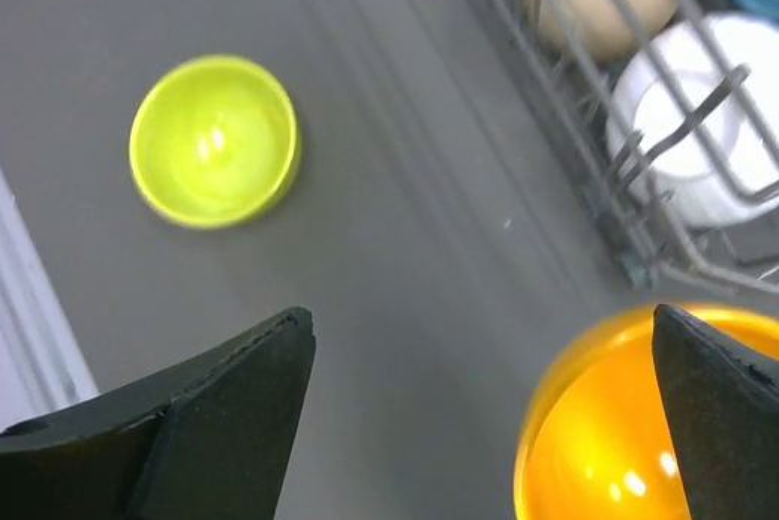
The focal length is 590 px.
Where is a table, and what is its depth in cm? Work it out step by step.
Pixel: (408, 230)
Edges: (90, 368), (507, 75)
Span in the image = sqrt((507 - 90)^2 + (368 - 75)^2) = 510 px
Real span ≈ 37.1 cm
Distance from the camera = focal length * real span / span in the image = 590 * 37.1 / 510 = 42.9 cm
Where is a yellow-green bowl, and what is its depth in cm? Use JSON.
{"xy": [214, 141], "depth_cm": 40.8}
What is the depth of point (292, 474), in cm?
40.1
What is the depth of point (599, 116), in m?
0.412
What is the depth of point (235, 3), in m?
0.448
